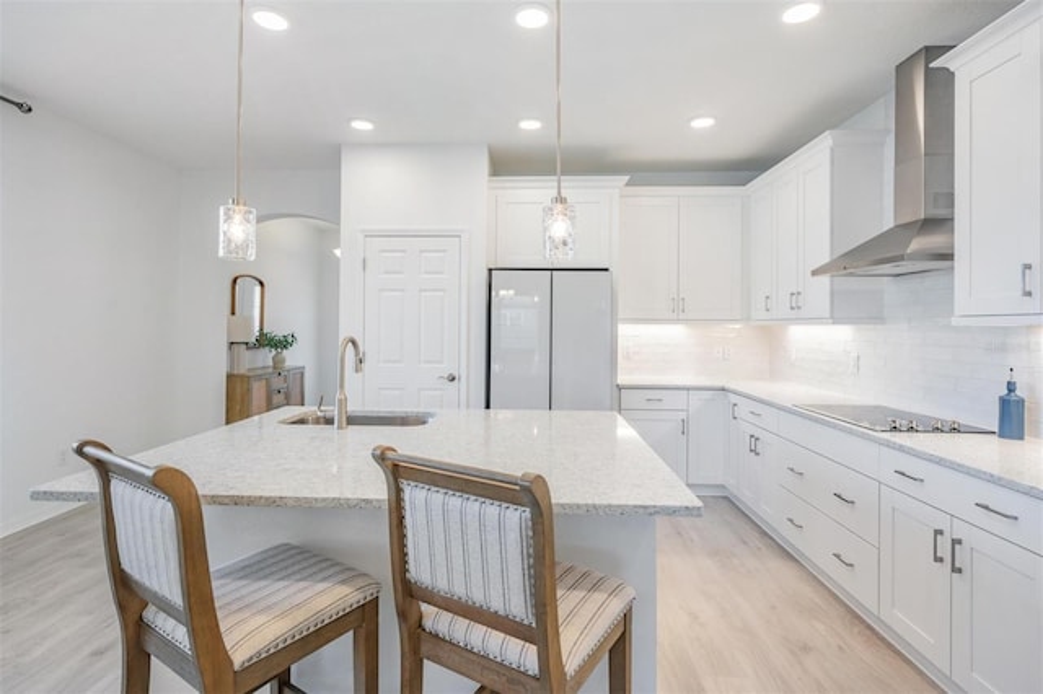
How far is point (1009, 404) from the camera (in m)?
2.105
